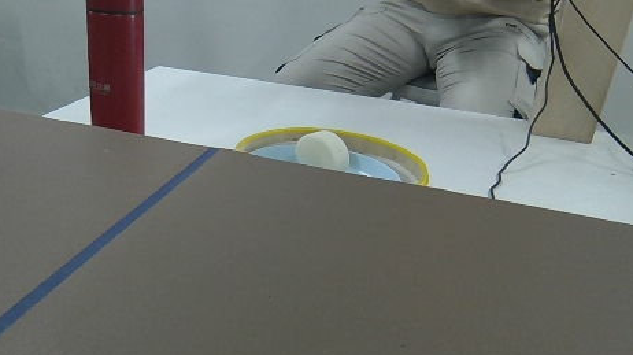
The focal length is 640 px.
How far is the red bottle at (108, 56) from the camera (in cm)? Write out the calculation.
Physical size ≈ 6.2 cm
Edge pixels: (88, 56), (143, 56)
Size in pixels = 143 − 88 = 55 px
Distance = focal length × physical size ÷ size in pixels = 640 × 6.2 ÷ 55 = 72.1 cm
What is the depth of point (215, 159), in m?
0.577
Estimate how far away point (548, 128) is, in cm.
104.1
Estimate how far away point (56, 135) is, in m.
0.614
